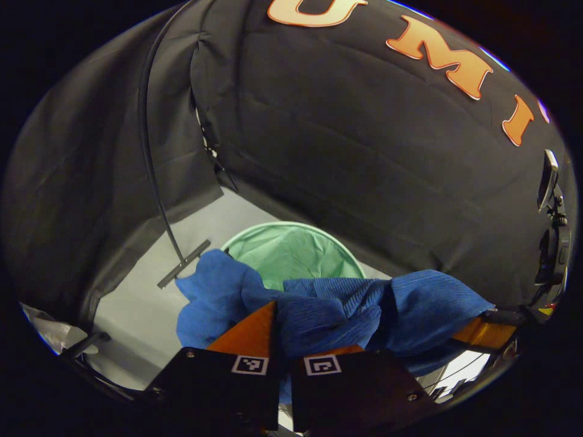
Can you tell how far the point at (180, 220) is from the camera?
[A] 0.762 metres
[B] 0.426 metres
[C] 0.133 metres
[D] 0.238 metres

A

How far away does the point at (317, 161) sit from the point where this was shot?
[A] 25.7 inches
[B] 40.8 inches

A

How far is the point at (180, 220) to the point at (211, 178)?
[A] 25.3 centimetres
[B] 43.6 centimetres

A

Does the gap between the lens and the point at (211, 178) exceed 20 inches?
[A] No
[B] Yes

B

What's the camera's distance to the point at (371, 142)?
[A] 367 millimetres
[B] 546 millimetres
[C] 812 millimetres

B

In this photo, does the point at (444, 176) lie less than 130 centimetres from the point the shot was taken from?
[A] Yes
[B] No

A

